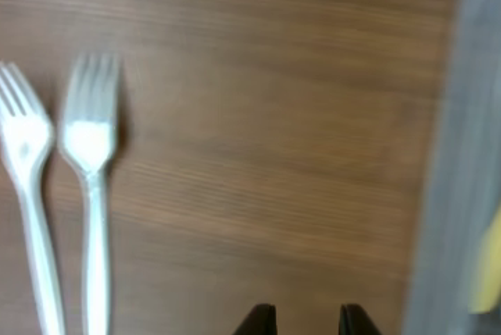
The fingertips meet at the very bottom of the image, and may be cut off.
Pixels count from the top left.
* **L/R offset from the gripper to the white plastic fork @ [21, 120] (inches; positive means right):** -6.4
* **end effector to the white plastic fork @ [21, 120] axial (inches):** 6.4
